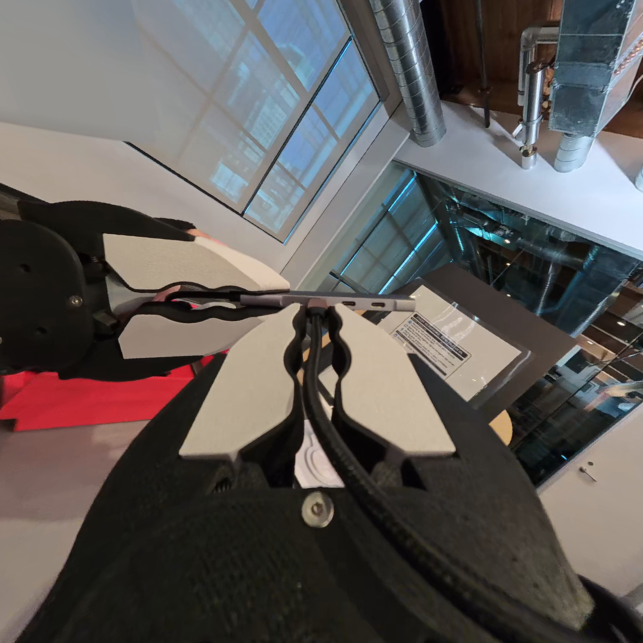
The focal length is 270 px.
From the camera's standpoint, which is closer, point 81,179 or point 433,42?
point 81,179

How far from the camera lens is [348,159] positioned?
132.04 inches

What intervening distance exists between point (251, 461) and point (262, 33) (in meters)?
3.316

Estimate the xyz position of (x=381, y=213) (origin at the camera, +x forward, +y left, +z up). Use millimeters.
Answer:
(4444, -990, 1785)

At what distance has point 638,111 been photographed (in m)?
2.132

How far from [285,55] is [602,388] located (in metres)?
5.205

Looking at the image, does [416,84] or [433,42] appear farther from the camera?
[433,42]

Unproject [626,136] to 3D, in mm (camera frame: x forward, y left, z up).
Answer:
(2127, -2402, 1459)

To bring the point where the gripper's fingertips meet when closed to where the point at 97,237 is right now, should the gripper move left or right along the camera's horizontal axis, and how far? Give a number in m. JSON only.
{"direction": "left", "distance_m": 0.105}

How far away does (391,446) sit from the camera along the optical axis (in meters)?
0.065

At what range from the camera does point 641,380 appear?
3.023 metres

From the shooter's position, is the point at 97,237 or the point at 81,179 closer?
the point at 97,237

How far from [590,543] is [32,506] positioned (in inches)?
171.94

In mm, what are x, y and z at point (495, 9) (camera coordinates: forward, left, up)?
(2266, -1464, 2621)

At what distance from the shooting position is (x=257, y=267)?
151 millimetres

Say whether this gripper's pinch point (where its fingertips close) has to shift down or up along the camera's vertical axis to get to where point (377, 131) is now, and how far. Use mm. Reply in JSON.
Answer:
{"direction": "up", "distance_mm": 2349}

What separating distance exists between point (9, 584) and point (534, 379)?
638mm

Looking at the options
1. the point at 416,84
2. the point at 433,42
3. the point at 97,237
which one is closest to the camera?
the point at 97,237

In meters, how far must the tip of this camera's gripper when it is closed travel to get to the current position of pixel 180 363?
0.084

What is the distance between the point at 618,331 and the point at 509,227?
216.4 cm

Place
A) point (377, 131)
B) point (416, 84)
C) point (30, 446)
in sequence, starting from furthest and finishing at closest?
point (377, 131) → point (416, 84) → point (30, 446)

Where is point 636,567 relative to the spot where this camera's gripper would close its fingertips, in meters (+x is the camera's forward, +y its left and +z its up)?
(2.382, -2.948, -2.308)

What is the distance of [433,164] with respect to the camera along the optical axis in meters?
3.010

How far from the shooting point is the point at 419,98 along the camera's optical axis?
8.474ft

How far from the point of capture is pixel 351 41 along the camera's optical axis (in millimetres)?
2654

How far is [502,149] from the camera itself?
263.2 cm

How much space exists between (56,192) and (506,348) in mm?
3017
